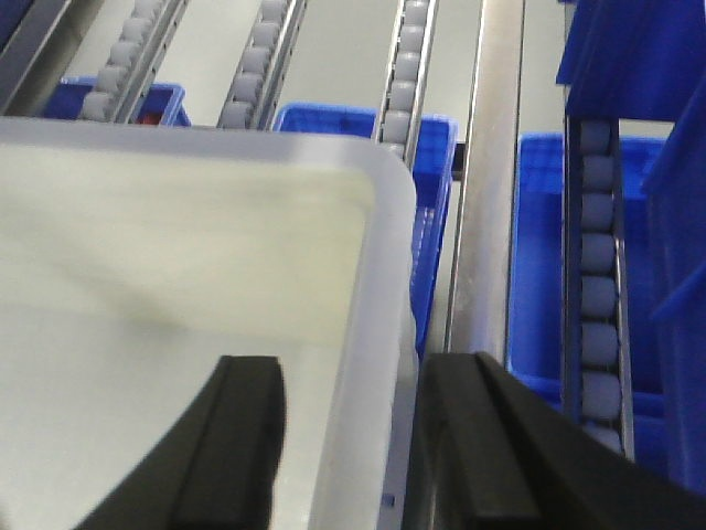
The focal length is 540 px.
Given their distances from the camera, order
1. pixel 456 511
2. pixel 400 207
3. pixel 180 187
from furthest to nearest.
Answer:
pixel 180 187
pixel 400 207
pixel 456 511

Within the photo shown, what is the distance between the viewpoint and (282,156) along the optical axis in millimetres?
203

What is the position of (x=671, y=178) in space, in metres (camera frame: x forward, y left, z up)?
(0.377, -0.217, 0.046)

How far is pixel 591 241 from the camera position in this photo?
41.7 centimetres

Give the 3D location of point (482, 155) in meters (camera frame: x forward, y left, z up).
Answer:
(0.429, -0.101, 0.071)

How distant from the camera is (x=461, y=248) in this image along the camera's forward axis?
0.392m

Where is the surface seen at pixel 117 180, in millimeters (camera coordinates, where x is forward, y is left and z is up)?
(224, 96, 27)

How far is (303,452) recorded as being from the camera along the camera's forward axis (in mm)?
348

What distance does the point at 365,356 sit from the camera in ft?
0.551

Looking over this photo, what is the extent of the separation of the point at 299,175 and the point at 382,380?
8.3cm

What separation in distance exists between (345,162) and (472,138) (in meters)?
0.264

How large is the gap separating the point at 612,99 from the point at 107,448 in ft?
1.519

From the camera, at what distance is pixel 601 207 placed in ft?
1.420

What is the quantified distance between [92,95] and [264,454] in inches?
21.86

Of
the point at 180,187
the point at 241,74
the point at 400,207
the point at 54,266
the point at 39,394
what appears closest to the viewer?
the point at 400,207

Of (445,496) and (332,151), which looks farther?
(332,151)

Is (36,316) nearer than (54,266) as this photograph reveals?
No

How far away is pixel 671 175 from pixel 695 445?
0.185 meters

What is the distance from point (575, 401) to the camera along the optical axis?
359 millimetres

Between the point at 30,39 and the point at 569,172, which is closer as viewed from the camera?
the point at 569,172

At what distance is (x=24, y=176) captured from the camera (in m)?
0.231

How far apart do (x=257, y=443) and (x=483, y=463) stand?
34 millimetres

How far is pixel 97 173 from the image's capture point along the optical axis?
0.222 meters
